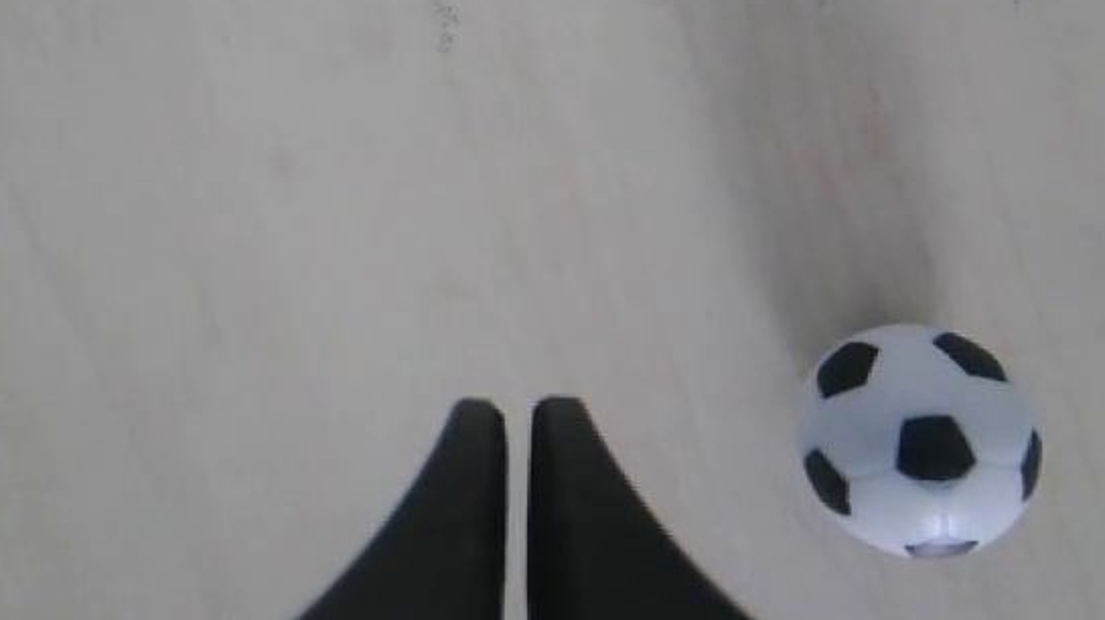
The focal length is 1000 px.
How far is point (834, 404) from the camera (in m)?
0.150
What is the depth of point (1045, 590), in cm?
17.5
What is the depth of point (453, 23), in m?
0.179
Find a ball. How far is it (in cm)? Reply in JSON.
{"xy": [917, 440], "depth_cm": 14.0}
